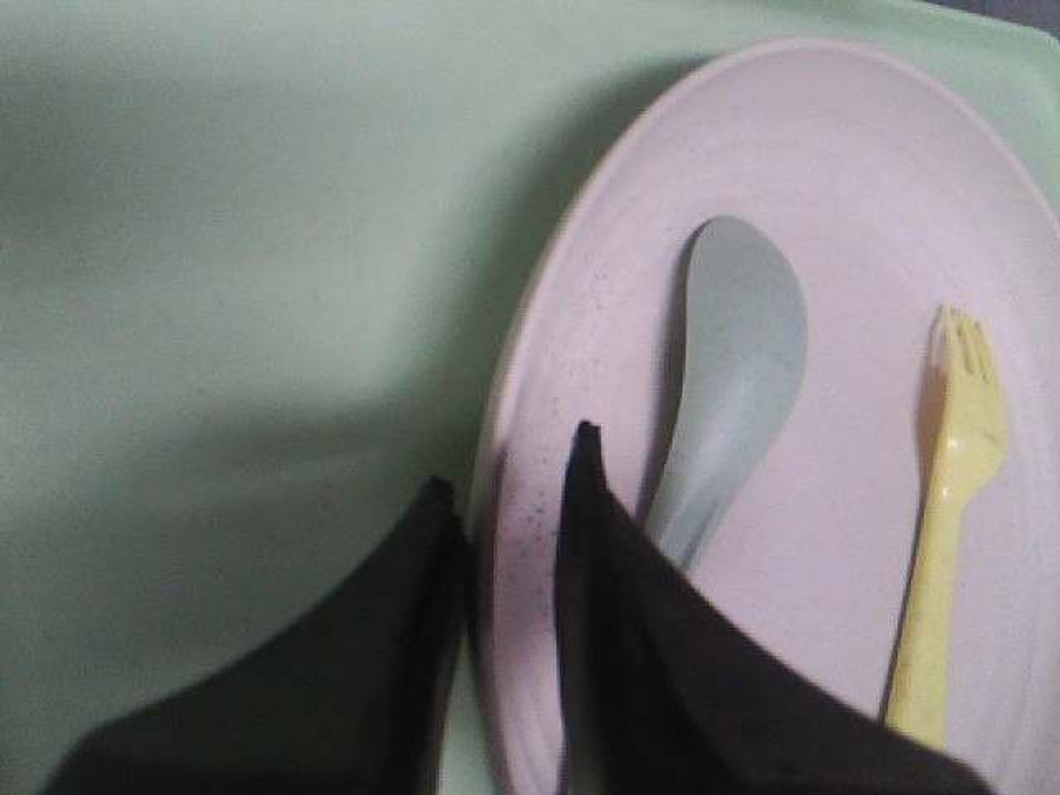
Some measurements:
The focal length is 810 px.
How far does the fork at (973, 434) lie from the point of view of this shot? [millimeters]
229 mm

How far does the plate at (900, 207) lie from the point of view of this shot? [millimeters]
226 mm

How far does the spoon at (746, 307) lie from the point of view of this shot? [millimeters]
182 mm

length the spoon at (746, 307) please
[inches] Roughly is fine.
3 in

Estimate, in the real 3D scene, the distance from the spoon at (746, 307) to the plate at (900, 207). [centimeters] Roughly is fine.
8 cm

